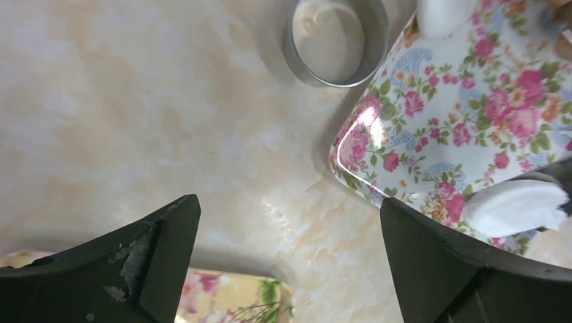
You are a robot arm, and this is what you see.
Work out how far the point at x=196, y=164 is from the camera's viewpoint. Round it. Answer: 0.24 metres
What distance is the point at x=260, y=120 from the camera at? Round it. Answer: 0.24 metres
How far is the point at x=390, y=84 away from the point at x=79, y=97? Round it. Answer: 0.23 metres
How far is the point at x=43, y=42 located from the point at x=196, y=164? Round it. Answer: 0.13 metres
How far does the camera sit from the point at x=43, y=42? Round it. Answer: 0.21 metres
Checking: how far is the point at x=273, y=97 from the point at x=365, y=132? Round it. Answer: 0.08 metres
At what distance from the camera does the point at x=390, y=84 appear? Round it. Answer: 0.25 metres
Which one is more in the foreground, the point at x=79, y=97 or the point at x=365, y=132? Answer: The point at x=79, y=97
